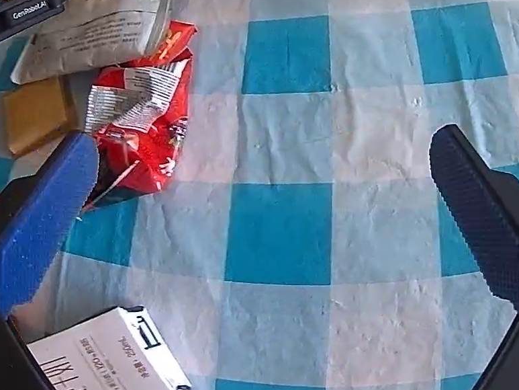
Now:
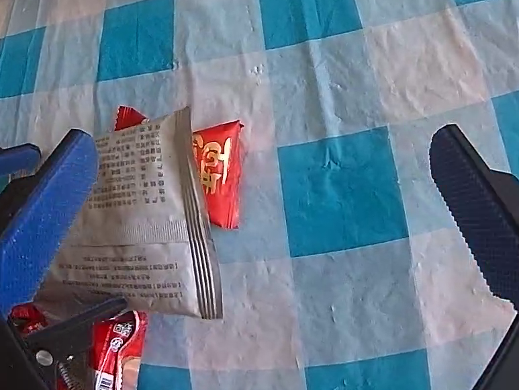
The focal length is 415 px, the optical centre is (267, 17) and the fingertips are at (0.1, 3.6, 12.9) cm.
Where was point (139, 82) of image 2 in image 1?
[292, 100]
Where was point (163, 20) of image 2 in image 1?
[318, 41]
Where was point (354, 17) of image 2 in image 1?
[501, 64]
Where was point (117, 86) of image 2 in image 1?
[266, 101]
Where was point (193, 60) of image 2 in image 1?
[353, 85]
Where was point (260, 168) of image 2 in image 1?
[419, 194]
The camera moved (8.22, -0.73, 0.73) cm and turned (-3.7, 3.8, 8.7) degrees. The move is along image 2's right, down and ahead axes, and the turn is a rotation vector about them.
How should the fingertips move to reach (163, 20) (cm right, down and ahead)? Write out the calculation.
In image 1: (318, 41)
Lens distortion: small
Without the rotation = (318, 41) rotated by (3.7, -3.8, -8.7) degrees = (291, 8)
Parallax in x = 291 - 163 = 128 px
Pixels from centre = 291 - 267 = 24 px
Depth = (focal length * move right - pixels from centre * move ahead) / parallax = (415 * 8.22 - 24 * 0.73) / 128 = (3411.3 - 17.52) / 128 = 3393.78 / 128 = 26.5 cm
Right of the camera ~ -6.8 cm
Down from the camera ~ 0.2 cm
Offset = (right, down, depth) - fingertips = (-6.8, 0.2, 26.5) - (0.1, 3.6, 12.9) = (-6.9, -3.4, 13.6) cm
If I closed now, would that point be between the fingertips? no
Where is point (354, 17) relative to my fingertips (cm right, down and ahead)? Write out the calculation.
In image 1: (501, 64)
Lens distortion: too large to triangulate
Depth ~ 23.0 cm
Right of the camera = (x - centre x) * depth / focal length = (354 - 267) * 23.0 / 415 = 4.8 cm
Down from the camera = (y - centre y) * depth / focal length = (17 - 17) * 23.0 / 415 = 0.0 cm
Offset = (right, down, depth) - fingertips = (4.8, 0.0, 23.0) - (0.1, 3.6, 12.9) = (4.7, -3.6, 10.1) cm
If I closed now, would that point be between the fingertips? no
